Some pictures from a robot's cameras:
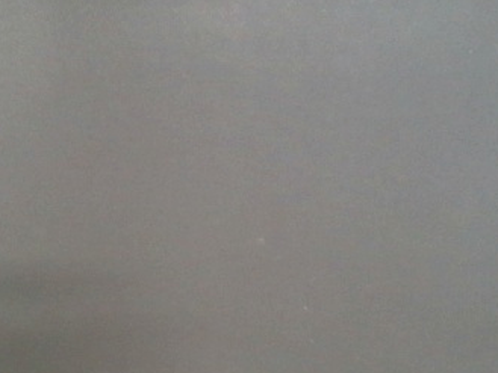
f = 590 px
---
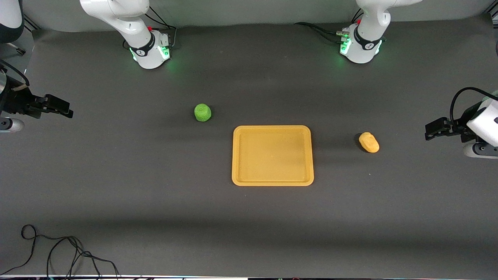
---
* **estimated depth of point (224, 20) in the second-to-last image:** 55.8 centimeters.
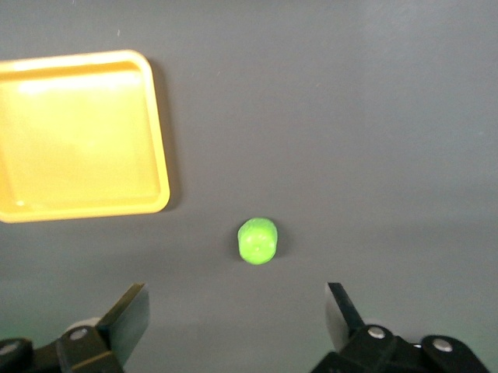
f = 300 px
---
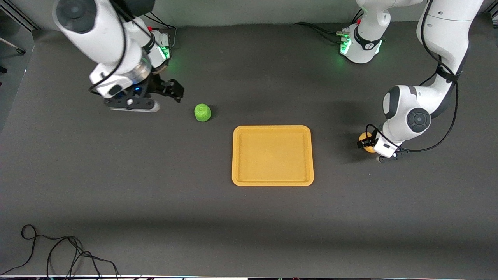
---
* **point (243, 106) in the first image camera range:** 57.2 centimeters.
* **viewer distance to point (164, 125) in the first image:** 56.3 centimeters.
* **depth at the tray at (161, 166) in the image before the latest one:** 50.8 centimeters.
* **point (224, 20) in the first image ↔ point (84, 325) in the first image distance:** 33.1 centimeters.
